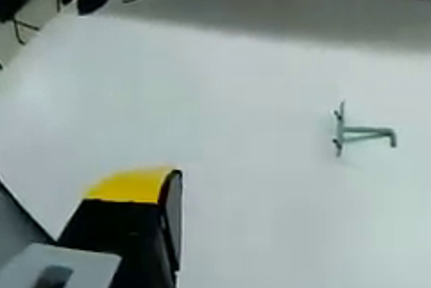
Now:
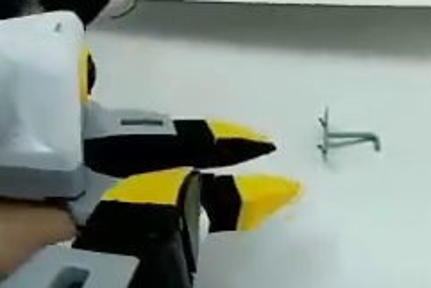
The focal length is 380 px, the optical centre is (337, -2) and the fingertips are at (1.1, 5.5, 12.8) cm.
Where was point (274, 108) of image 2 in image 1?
[289, 99]
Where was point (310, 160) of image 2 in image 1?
[323, 154]
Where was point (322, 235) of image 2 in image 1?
[333, 232]
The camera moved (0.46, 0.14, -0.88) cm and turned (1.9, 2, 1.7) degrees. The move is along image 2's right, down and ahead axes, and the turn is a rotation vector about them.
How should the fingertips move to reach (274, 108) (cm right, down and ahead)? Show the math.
Match in image 1: (289, 99)
Lens distortion: small
Without the rotation = (289, 99) rotated by (-1.9, -2, -1.7) degrees = (278, 115)
Parallax in y = 115 - 108 = 7 px, too small to triangulate
Depth ≈ 31.7 cm
Right of the camera ≈ -5.5 cm
Down from the camera ≈ 9.6 cm
Offset = (right, down, depth) - fingertips = (-5.5, 9.6, 31.7) - (1.1, 5.5, 12.8) = (-6.6, 4.1, 18.9) cm
Is that point where the fingertips would close? no
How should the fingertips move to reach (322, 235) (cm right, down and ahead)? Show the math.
Match in image 1: (333, 232)
Lens distortion: too large to triangulate
Depth ≈ 21.1 cm
Right of the camera ≈ -1.0 cm
Down from the camera ≈ 15.4 cm
Offset = (right, down, depth) - fingertips = (-1.0, 15.4, 21.1) - (1.1, 5.5, 12.8) = (-2.1, 9.9, 8.3) cm
Is that point where the fingertips would close? no
